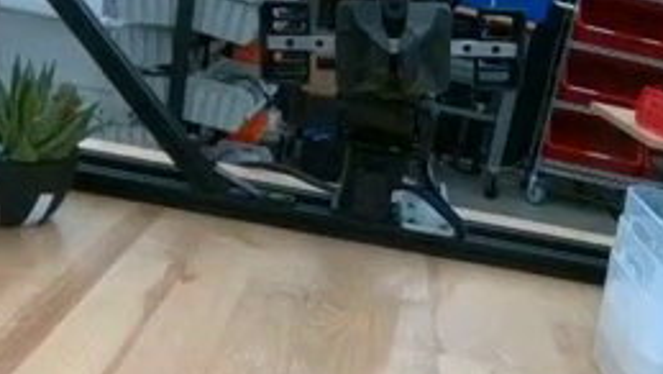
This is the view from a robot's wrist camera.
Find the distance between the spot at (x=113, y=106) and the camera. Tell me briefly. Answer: The spot at (x=113, y=106) appears at a camera distance of 0.838 m.
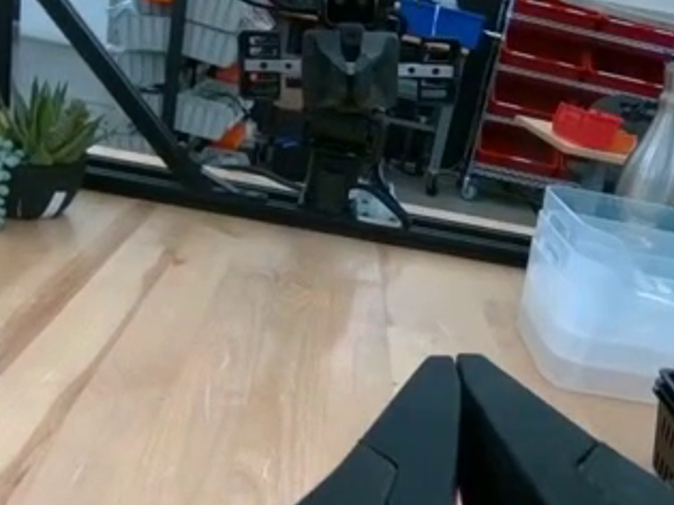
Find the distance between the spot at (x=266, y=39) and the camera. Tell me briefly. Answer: The spot at (x=266, y=39) appears at a camera distance of 0.579 m.
